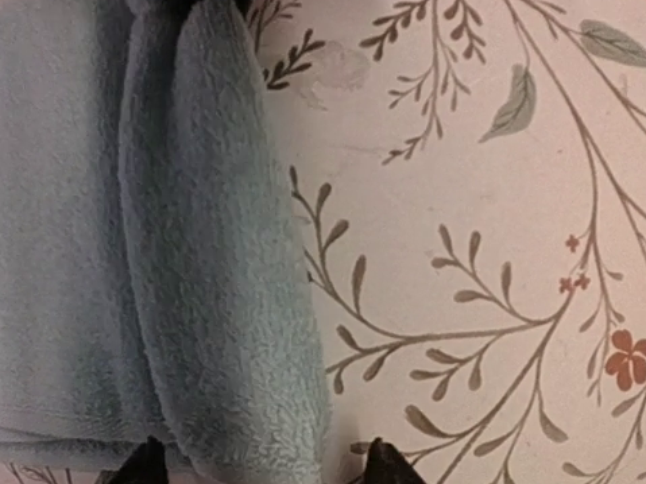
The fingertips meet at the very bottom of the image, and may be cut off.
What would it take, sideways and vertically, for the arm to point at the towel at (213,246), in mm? 12 left / 39 up
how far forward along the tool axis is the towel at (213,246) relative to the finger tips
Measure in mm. 32
